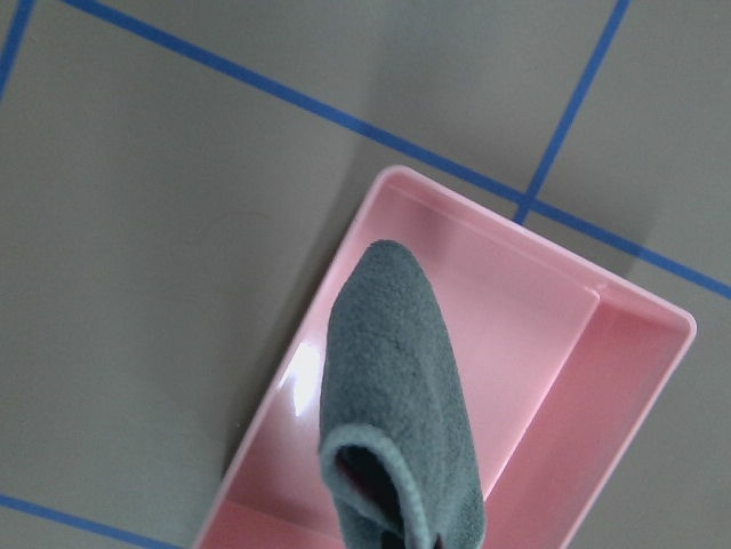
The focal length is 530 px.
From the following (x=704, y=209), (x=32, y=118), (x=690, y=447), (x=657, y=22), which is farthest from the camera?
(x=690, y=447)

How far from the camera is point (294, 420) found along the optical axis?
453 millimetres

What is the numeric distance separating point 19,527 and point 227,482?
22.9 centimetres

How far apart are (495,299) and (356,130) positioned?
18.1 cm

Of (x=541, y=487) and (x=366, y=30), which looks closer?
(x=366, y=30)

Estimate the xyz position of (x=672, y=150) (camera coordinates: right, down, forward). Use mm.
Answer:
(256, -102, 441)

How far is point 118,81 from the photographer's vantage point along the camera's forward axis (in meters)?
0.391

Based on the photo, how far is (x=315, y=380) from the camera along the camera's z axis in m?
0.448

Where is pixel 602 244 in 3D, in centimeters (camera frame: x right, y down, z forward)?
(20.2, -2.4, 45.2)

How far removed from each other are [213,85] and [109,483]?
1.121ft

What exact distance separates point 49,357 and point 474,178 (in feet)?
1.224

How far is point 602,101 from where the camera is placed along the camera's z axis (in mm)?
428

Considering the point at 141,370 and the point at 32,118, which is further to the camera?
the point at 141,370

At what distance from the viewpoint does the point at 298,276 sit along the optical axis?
16.95 inches

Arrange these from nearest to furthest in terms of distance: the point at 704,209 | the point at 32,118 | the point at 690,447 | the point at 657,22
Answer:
the point at 32,118 → the point at 657,22 → the point at 704,209 → the point at 690,447

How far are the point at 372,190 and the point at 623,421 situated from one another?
0.825 feet

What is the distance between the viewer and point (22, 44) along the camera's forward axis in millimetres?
380

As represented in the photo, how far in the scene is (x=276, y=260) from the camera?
42.7cm

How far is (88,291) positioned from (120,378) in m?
0.076

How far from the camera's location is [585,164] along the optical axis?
1.433ft

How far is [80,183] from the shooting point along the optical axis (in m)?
0.402

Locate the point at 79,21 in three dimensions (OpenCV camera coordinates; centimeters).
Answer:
(-20.8, -18.2, 38.1)
